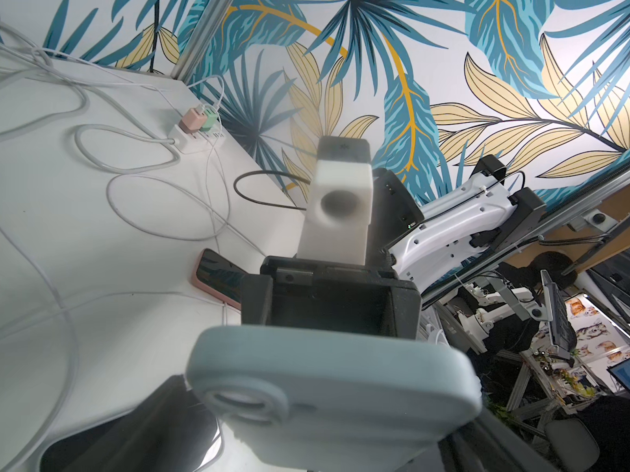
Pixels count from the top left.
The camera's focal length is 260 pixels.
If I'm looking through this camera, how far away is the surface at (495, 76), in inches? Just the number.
26.2

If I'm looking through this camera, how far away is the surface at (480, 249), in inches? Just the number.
14.6

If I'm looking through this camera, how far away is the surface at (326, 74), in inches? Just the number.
28.6

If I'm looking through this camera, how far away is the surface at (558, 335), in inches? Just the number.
28.0

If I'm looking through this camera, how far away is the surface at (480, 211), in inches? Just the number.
13.4

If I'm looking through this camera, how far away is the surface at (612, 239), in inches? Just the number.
26.5

